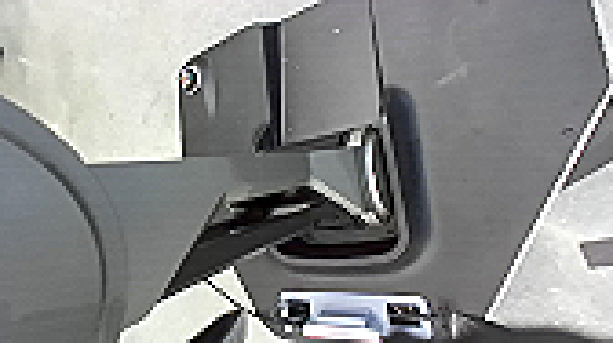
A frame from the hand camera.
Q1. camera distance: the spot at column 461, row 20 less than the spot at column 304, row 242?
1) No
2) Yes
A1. 2)

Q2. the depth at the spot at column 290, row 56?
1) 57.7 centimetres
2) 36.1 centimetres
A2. 1)

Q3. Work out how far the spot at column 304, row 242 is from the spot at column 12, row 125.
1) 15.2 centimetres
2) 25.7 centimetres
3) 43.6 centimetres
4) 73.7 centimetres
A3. 3)

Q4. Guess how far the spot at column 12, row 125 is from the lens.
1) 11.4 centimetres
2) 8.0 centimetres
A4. 1)

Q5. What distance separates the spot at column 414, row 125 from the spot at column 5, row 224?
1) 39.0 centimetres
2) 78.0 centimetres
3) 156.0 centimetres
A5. 1)

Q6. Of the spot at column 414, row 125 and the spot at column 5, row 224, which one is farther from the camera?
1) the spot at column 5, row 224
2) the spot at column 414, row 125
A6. 2)

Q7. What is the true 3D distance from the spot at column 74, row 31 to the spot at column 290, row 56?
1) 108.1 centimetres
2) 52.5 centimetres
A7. 1)

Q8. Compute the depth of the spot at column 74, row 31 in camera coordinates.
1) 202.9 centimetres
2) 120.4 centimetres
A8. 2)

